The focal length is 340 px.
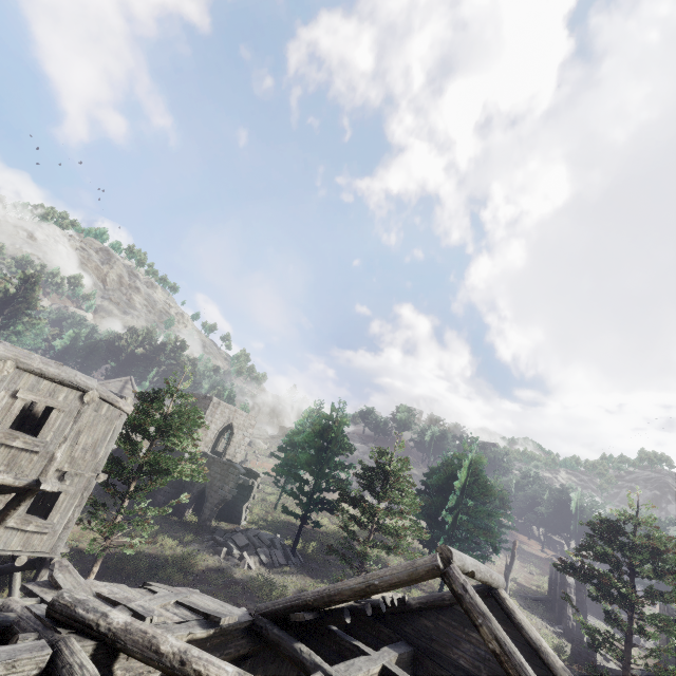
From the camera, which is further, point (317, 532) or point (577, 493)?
point (577, 493)

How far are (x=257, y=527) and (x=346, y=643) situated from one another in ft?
69.2

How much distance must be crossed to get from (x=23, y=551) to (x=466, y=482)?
24.9 metres

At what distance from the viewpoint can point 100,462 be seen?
13055 mm

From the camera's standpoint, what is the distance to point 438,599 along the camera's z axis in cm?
1084

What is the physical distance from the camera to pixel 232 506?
2878cm

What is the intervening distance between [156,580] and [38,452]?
1170 centimetres

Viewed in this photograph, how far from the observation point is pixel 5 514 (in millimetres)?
9883

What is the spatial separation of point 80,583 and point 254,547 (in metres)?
17.1

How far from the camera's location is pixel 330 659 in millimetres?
9297

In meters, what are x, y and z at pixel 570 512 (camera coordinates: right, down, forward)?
(39.60, 29.72, 57.47)

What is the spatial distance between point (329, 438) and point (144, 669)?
68.3 ft

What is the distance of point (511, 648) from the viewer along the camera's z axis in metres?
6.27

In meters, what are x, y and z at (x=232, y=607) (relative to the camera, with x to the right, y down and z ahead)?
(-2.77, 7.10, 8.90)

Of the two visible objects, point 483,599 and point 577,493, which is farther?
point 577,493

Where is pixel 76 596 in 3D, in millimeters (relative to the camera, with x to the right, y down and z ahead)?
(-4668, 4611, 6035)

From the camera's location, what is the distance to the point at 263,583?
61.4 ft

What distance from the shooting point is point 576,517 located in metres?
55.4

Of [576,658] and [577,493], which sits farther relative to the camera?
[577,493]

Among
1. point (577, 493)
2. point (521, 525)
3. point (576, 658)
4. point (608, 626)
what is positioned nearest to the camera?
point (576, 658)

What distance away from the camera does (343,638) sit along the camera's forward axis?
9.39 metres

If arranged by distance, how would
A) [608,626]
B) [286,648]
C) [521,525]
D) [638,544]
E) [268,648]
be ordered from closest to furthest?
[286,648], [268,648], [638,544], [608,626], [521,525]

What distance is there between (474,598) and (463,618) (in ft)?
16.5
